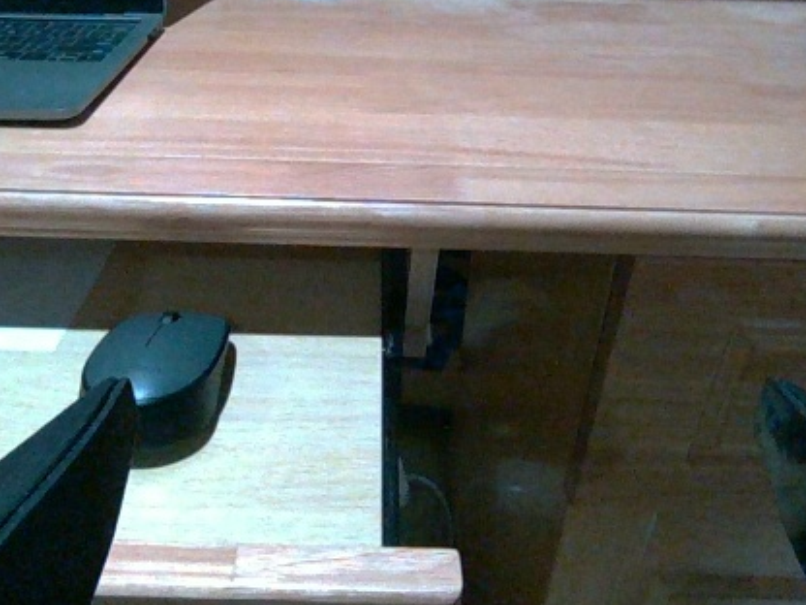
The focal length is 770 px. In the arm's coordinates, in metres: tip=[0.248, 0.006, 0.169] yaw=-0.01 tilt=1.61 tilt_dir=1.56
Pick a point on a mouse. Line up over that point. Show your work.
Mouse: at (155, 371)
Spot straight below the gripper: below the image
Gap right in the image ≈ -0.100 m
Gap up in the image ≈ 0.179 m
Image right, in the arm's axes = (cos(yaw), sin(yaw)) = (cos(-0.01), sin(-0.01)) = (1.000, -0.010)
Image up, in the arm's axes = (-sin(yaw), cos(yaw)) = (0.010, 1.000)
Move = gap right · image right + gap up · image up = -0.100 · (1.000, -0.010) + 0.179 · (0.010, 1.000) = (-0.098, 0.180) m
Target = tip + move = (0.248, 0.006) + (-0.098, 0.180) = (0.150, 0.186) m
Distance to move = √((-0.098)² + 0.180²) = 0.205 m
Lined up already (within 0.02 m)? 0.205 ≥ 0.02, so no
